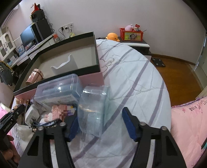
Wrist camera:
Operator: Is distance camera to the pink brick model at (60, 112) smaller than 21 centimetres?
[A] No
[B] Yes
Robot: B
Operator: What is the distance between the camera and point (63, 99)?
[A] 5.1 centimetres
[B] 11.1 centimetres
Robot: B
Operator: the camera and point (100, 23) more than 40 centimetres apart?
[A] Yes
[B] No
Robot: A
Operator: Would you say point (118, 142) sits under 6.3 centimetres away from the camera?
[A] No
[B] Yes
Robot: A
Operator: Which would the camera see as farther away: point (123, 121) or point (45, 57)?
[A] point (123, 121)
[B] point (45, 57)
Robot: B
Operator: how far the pink brick model at (60, 112) from point (118, 142)
[A] 4.5 centimetres
[B] 2.1 centimetres
[C] 9.9 centimetres
[D] 21.6 centimetres
Robot: C
